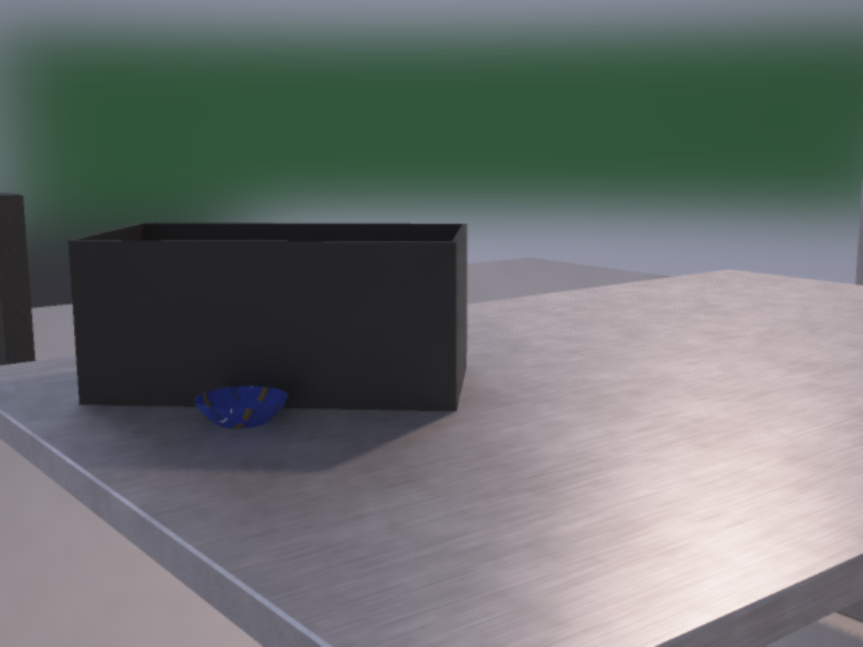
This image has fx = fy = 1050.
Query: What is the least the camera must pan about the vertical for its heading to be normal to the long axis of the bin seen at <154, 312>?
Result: Roughly 5 deg.
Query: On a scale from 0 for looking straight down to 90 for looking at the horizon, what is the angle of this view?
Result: Roughly 80 deg.
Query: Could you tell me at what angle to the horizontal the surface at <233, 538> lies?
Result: Roughly 0 deg.
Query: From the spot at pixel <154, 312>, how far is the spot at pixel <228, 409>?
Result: Roughly 14 cm.
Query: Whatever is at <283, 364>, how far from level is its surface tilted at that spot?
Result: Roughly 90 deg.
